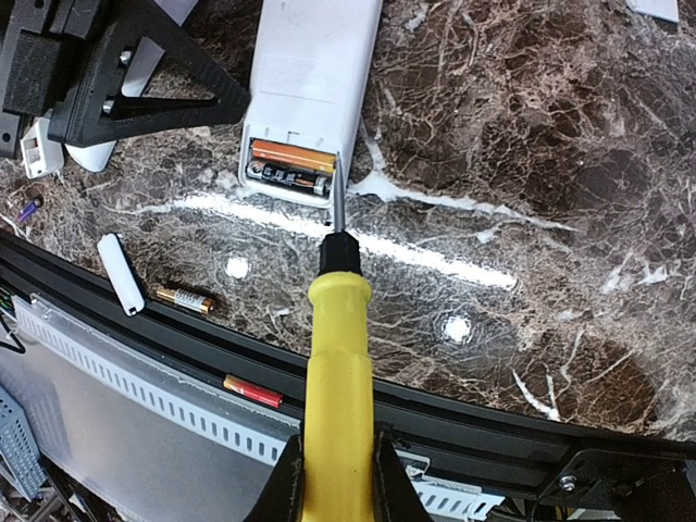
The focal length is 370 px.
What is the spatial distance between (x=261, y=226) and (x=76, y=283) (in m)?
0.202

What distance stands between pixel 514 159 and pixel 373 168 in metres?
0.068

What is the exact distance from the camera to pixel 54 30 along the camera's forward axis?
0.076m

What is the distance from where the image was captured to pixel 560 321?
0.175m

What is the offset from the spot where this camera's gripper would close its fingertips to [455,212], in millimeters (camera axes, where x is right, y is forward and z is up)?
(56, 78, 75)

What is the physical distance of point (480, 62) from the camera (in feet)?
0.470

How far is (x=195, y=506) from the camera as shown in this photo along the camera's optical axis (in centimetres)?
35.6

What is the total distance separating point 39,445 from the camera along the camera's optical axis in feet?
1.608

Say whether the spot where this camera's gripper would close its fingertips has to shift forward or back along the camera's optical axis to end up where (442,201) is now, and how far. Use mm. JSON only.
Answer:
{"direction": "forward", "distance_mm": 78}

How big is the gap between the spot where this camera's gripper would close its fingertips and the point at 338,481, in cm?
2.3

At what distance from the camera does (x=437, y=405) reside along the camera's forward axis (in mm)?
214

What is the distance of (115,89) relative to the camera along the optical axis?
0.117 meters

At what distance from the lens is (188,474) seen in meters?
0.326

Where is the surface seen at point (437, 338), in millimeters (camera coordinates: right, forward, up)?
(55, 198, -43)

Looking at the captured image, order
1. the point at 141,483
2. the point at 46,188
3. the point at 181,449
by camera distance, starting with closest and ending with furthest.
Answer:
the point at 46,188, the point at 181,449, the point at 141,483

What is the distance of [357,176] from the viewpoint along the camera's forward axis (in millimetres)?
178

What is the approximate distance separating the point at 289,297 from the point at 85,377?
278mm

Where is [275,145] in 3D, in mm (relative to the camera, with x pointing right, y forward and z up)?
(-29, 167, 55)

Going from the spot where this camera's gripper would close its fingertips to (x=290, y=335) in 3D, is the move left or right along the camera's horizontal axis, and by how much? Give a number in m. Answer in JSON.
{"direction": "left", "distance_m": 0.029}

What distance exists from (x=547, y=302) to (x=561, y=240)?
1.35 inches

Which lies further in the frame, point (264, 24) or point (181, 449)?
point (181, 449)

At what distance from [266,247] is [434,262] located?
0.091 metres

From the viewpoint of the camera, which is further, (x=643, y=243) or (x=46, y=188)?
(x=46, y=188)

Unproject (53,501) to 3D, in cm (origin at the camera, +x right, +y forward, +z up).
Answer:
(-193.9, 165.5, -164.1)

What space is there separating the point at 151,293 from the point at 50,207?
0.129 m

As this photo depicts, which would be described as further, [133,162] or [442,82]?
[133,162]

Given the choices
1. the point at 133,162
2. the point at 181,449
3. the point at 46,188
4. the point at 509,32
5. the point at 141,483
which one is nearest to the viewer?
the point at 509,32
